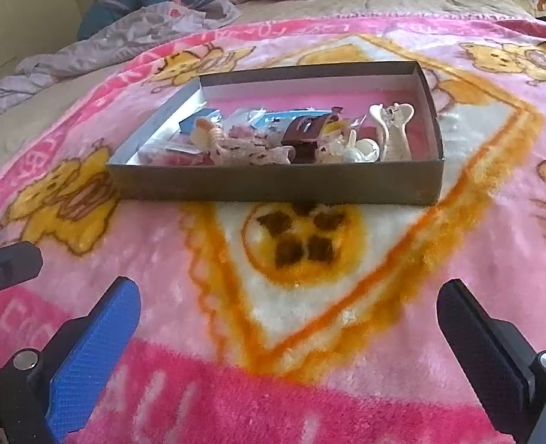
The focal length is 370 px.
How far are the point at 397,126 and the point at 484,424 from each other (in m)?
0.241

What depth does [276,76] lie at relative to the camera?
458 millimetres

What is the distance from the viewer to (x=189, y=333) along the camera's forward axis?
232 mm

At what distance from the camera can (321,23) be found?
2.384ft

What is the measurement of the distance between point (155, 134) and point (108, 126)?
14.9cm

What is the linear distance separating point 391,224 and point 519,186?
117mm

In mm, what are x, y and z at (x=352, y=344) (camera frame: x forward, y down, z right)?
(206, 73, 46)

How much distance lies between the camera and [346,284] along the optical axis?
0.237 metres

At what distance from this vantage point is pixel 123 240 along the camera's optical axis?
307mm

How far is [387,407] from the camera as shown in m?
0.170

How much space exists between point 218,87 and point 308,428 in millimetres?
441

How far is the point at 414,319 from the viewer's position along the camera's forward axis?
20.4 cm

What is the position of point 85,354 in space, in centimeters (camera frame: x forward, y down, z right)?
(8.1, 3.5, -4.7)

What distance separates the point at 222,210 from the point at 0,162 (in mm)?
563

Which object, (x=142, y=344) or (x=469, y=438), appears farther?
(x=142, y=344)

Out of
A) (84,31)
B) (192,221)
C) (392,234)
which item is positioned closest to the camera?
(392,234)

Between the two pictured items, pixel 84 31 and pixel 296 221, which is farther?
pixel 84 31

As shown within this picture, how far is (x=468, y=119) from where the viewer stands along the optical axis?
34.2cm

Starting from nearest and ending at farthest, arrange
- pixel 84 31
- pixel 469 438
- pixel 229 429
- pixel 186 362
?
pixel 469 438, pixel 229 429, pixel 186 362, pixel 84 31

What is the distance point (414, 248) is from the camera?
0.241m

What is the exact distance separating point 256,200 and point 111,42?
1024 millimetres

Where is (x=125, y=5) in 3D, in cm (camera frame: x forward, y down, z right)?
(116.6, -82.0, -58.6)

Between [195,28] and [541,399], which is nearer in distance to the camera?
[541,399]
